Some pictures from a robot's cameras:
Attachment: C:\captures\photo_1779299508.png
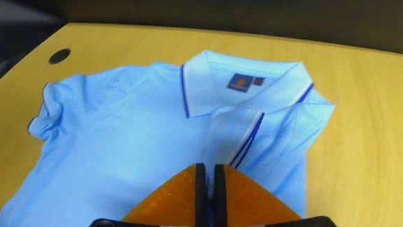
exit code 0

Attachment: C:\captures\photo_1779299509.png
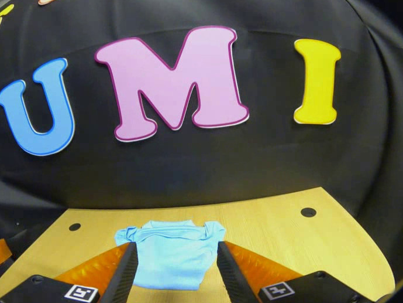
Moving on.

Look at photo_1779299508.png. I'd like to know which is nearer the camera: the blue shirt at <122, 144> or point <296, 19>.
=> blue shirt at <122, 144>
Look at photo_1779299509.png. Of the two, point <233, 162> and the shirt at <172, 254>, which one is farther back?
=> point <233, 162>
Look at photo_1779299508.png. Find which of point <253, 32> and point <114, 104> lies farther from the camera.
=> point <253, 32>
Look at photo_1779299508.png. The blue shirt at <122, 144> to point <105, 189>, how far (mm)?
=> 63
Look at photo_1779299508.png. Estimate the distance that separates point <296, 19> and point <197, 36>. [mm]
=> 168
